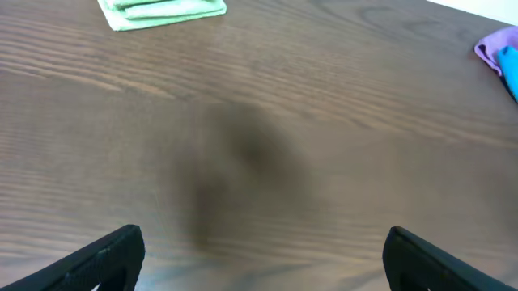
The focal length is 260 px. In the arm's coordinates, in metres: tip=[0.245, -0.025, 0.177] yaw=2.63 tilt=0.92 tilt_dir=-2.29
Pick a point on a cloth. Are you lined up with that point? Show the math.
Cloth: at (166, 12)
Where the gripper would land if lowered straight down: (210, 258)
Offset right in the image: about -0.085 m
Offset up in the image: about 0.292 m
Image right, in the arm's axes = (cos(yaw), sin(yaw)) = (cos(2.63), sin(2.63)) = (-0.872, 0.490)
Image up, in the arm's axes = (-sin(yaw), cos(yaw)) = (-0.490, -0.872)
Move = offset right * image right + offset up * image up = -0.085 * (-0.872, 0.490) + 0.292 * (-0.490, -0.872) = (-0.069, -0.296) m
Goal = tip + move = (0.245, -0.025) + (-0.069, -0.296) = (0.176, -0.321) m
Distance to move = sqrt((-0.069)^2 + (-0.296)^2) = 0.304 m
Lined up (within 0.02 m)? 0.304 >= 0.02, so no
